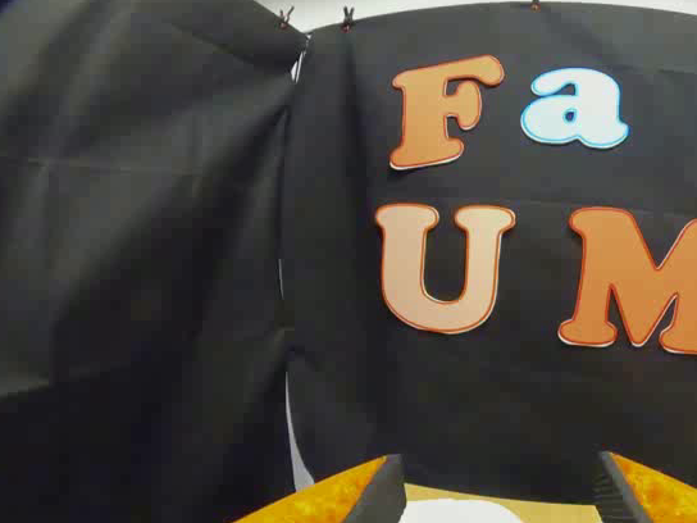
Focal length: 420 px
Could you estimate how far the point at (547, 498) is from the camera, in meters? 0.708
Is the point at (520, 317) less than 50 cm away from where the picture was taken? no
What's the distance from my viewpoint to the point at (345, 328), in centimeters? 99.7
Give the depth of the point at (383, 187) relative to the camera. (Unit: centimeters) 94.2
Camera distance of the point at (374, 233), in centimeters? 96.1
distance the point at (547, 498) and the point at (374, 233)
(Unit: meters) 0.816
